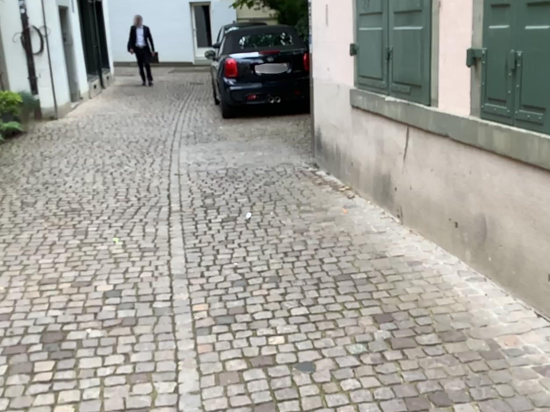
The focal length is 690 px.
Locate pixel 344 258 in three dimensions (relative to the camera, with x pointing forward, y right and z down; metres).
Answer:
(4.28, 0.43, 0.33)

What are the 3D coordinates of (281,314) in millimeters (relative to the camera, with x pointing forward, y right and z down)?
(3527, 35, 557)

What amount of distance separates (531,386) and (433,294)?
997 millimetres

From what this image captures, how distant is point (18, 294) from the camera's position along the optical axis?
3909mm

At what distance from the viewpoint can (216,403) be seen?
8.98ft

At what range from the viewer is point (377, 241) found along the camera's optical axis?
4.55 meters

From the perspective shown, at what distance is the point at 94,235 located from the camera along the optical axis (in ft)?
16.4

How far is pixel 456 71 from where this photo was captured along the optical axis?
156 inches

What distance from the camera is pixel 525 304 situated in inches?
134

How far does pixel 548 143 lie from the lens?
3113mm

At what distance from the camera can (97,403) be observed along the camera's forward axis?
9.03 feet

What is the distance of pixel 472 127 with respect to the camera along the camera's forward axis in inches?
150

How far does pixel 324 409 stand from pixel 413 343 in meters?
0.66

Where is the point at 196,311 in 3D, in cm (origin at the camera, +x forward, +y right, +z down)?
(363, -41, 55)
